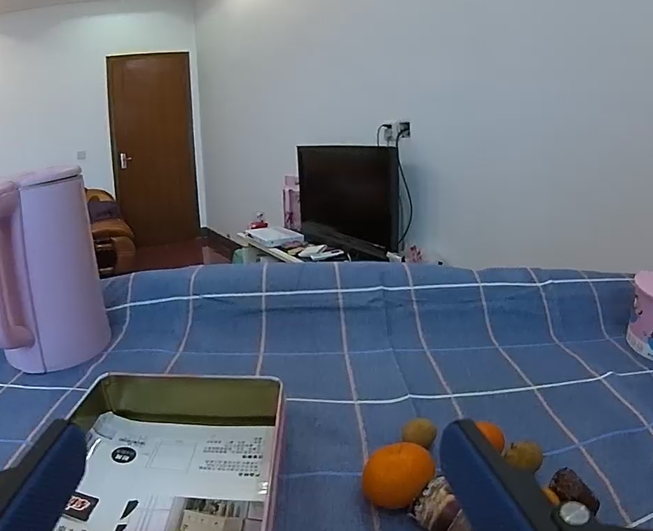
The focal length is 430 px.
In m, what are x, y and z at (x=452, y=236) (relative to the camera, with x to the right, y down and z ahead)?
(0.508, -0.120, 1.664)

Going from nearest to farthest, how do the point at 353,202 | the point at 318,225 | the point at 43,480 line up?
1. the point at 43,480
2. the point at 353,202
3. the point at 318,225

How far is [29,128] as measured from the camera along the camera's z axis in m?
3.215

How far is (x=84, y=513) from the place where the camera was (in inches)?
8.06

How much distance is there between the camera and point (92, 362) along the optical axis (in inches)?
16.00

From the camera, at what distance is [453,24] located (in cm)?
141.8

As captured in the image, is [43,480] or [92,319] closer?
[43,480]

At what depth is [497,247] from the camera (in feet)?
4.833

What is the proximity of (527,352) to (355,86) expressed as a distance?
72.97 inches

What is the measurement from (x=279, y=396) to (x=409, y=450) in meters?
0.095

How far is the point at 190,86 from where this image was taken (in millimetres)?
4083

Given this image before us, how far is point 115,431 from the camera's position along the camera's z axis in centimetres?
29.2

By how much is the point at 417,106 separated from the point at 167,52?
3320 millimetres

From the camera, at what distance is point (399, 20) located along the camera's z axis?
164.4 centimetres

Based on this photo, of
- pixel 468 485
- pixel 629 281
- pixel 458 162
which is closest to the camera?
pixel 468 485

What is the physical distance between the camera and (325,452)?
0.949 ft

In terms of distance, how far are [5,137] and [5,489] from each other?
440.3 centimetres

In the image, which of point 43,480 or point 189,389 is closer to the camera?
point 43,480

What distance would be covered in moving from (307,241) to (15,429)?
6.704 feet

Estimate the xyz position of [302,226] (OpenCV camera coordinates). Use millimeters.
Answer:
(-131, -213, 2348)

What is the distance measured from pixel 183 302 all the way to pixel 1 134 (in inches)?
159.69

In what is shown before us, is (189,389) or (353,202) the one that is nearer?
(189,389)

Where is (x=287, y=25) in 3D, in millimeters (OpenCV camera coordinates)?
(-192, -1526, 2410)
